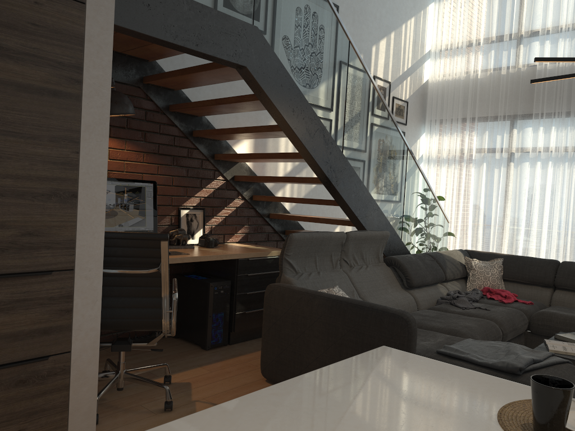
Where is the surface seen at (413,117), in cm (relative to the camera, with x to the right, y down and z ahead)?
(181, -141, 715)

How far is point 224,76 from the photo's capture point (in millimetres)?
3479

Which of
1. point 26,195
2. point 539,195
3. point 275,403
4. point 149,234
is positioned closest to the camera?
point 275,403

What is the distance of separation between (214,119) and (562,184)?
4.45 m

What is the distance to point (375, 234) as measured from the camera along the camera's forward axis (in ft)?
13.2

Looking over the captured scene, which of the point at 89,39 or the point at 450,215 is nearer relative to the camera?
the point at 89,39

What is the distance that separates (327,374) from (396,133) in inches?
148

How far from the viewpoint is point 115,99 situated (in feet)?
10.8

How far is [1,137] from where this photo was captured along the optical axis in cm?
193

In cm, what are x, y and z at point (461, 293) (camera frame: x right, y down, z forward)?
(159, 72, 455)

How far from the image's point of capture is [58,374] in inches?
85.1

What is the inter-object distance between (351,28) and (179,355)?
4.20m

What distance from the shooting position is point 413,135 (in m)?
7.18

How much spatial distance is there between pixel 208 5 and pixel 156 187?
1516 mm

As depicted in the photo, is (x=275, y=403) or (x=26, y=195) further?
(x=26, y=195)

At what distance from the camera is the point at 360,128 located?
13.5 feet

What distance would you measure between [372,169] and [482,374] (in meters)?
3.26

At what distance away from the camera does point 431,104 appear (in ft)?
23.8

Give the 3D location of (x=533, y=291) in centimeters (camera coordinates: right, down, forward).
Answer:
(233, 72, 472)

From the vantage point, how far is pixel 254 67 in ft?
10.2

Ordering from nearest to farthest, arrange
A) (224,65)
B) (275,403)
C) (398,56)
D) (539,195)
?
1. (275,403)
2. (224,65)
3. (539,195)
4. (398,56)

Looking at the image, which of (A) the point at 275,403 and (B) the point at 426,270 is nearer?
(A) the point at 275,403

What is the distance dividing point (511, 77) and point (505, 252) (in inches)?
89.7
